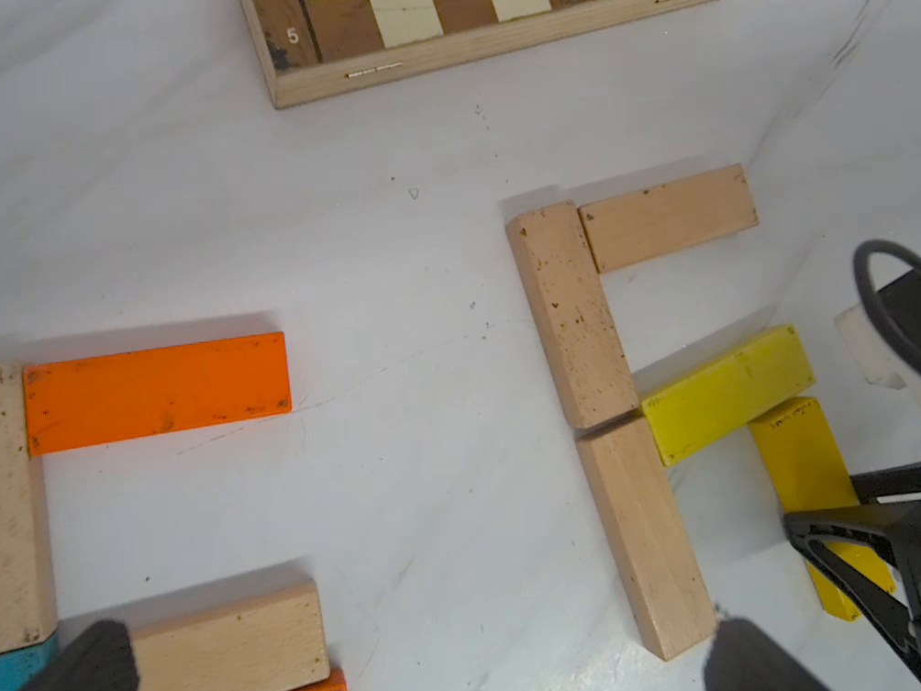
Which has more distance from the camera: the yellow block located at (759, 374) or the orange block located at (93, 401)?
The yellow block.
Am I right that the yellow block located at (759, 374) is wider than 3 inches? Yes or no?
No.
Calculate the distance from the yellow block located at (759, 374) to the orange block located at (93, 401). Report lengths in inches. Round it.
Around 11 inches.
